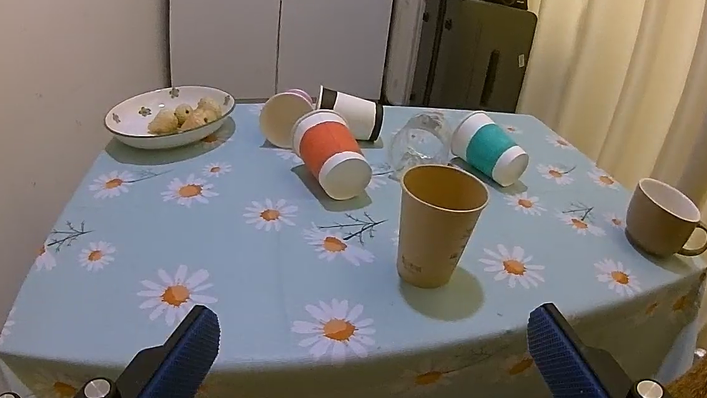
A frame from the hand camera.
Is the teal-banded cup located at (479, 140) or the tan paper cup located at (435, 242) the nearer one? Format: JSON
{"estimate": "tan paper cup"}
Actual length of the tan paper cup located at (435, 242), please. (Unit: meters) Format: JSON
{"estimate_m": 0.103}
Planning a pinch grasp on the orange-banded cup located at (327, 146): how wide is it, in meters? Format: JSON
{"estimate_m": 0.061}
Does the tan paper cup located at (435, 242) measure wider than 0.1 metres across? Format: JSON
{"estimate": false}
